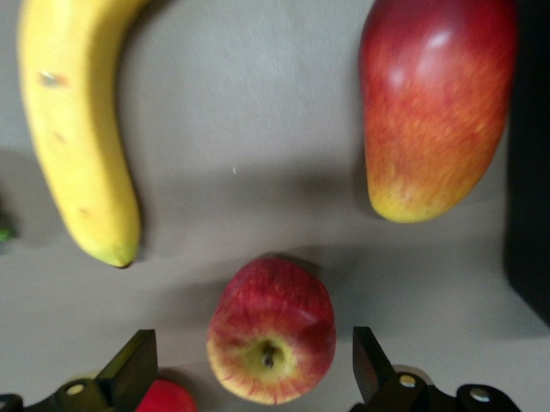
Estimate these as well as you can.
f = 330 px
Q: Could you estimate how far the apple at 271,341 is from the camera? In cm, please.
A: 16.4 cm
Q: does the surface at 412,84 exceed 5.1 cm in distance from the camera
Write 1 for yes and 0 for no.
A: 1
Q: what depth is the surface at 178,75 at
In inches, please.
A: 7.3 in
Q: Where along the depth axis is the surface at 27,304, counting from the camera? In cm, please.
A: 23.8 cm
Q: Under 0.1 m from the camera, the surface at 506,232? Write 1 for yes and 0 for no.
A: 0
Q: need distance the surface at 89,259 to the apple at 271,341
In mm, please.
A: 141 mm
